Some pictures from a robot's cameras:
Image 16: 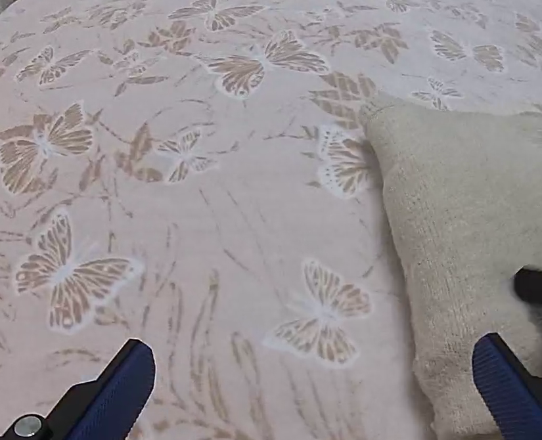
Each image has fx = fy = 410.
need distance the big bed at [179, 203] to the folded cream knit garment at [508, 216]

24 centimeters

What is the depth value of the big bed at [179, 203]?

31 centimeters

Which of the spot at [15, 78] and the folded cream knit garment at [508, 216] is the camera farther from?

the spot at [15, 78]

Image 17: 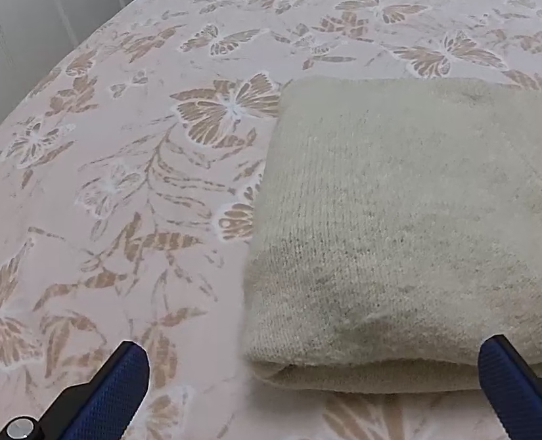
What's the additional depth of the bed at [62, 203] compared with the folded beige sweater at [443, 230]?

17 centimeters

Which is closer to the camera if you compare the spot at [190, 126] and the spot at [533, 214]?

the spot at [533, 214]

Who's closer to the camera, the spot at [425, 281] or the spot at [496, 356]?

the spot at [496, 356]

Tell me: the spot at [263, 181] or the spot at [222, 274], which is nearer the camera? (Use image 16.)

the spot at [222, 274]

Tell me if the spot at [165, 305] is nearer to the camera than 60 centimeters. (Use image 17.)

yes

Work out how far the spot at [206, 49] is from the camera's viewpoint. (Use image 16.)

49 centimeters

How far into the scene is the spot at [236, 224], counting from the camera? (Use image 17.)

30 centimeters

